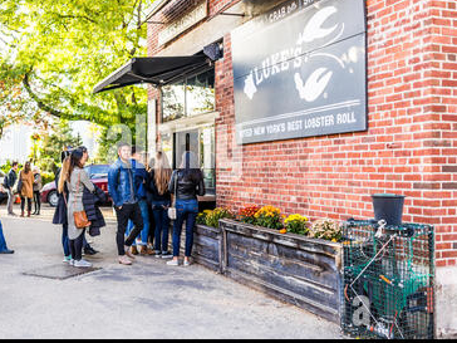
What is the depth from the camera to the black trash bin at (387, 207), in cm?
435.9
